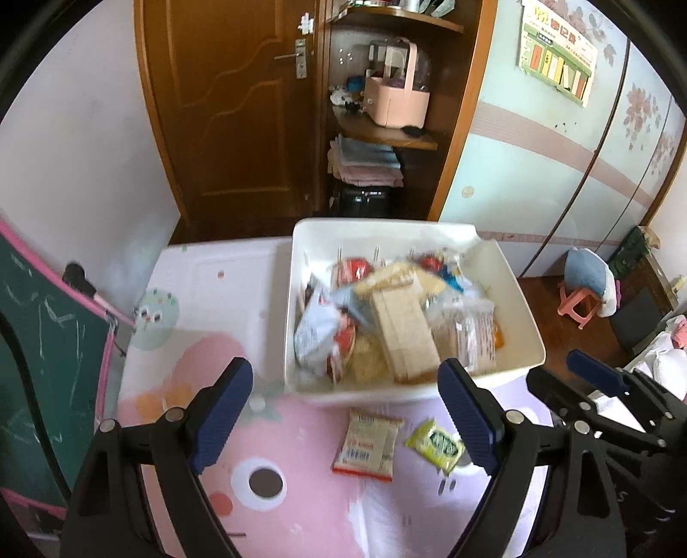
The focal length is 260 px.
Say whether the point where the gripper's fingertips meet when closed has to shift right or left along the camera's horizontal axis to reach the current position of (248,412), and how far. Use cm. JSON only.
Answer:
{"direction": "left", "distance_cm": 11.7}

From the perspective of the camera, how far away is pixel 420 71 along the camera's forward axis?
60.3 cm

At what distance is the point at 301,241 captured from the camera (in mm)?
378

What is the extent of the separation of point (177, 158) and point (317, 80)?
853 mm

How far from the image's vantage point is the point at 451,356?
0.972 feet

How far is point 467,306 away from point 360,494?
270mm

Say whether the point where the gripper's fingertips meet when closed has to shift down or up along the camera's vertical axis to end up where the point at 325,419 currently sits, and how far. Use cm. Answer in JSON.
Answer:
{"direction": "down", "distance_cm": 12.2}

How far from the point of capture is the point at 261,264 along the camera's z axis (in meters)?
0.434

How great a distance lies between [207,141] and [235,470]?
1407mm

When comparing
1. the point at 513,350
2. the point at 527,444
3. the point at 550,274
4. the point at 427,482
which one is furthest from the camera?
the point at 550,274

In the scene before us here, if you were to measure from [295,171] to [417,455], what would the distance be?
1369mm

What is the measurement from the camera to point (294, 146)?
117.5cm

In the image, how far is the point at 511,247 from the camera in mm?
1113

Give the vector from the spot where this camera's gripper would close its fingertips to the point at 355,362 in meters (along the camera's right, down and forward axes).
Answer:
(0.017, 0.051, 0.180)

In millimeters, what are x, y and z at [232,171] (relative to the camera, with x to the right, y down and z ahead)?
(-591, -648, 1245)

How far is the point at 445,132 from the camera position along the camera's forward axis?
65.4 cm

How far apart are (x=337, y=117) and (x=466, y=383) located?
0.977 metres

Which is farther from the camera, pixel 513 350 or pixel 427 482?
pixel 513 350

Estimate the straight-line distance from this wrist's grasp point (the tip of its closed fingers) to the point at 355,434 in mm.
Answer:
201

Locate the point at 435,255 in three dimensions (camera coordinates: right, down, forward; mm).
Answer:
(144, -55, 387)

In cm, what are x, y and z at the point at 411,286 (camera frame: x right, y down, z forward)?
(9.0, -0.5, 33.2)

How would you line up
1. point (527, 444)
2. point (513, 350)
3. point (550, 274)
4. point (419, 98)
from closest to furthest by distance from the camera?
point (527, 444), point (513, 350), point (419, 98), point (550, 274)

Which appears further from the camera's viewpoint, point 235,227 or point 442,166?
point 235,227

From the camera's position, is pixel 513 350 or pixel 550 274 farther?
pixel 550 274

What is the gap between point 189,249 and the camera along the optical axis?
1.473 feet

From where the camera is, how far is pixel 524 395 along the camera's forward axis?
31.2cm

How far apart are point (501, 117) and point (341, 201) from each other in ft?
2.417
